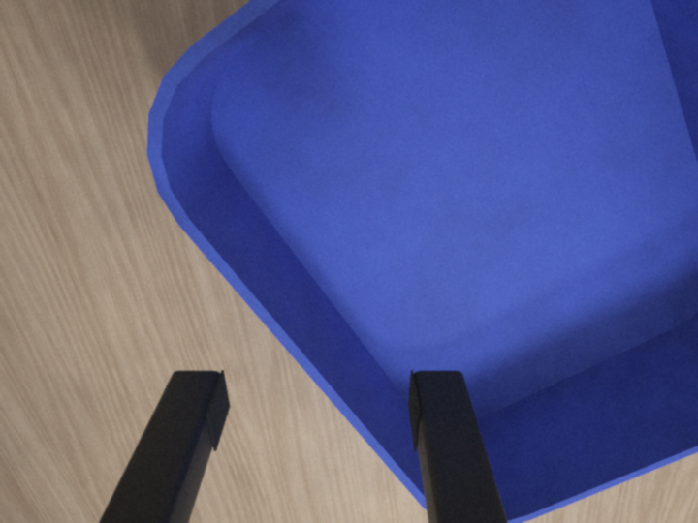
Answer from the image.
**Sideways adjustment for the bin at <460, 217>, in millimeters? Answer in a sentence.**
The left/right gap between the gripper fingers and the bin at <460, 217> measures 61 mm right.

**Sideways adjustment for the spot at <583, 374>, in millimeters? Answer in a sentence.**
The left/right gap between the gripper fingers and the spot at <583, 374> measures 141 mm right.

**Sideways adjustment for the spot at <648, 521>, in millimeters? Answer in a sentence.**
The left/right gap between the gripper fingers and the spot at <648, 521> measures 222 mm right.

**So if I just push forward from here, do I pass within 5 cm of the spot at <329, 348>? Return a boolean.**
True

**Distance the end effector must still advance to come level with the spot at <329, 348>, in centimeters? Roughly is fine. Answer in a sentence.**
Measured along the approach axis, the fingertips are short of the spot at <329, 348> by 6 cm.

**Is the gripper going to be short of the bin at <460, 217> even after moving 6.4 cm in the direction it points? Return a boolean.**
True

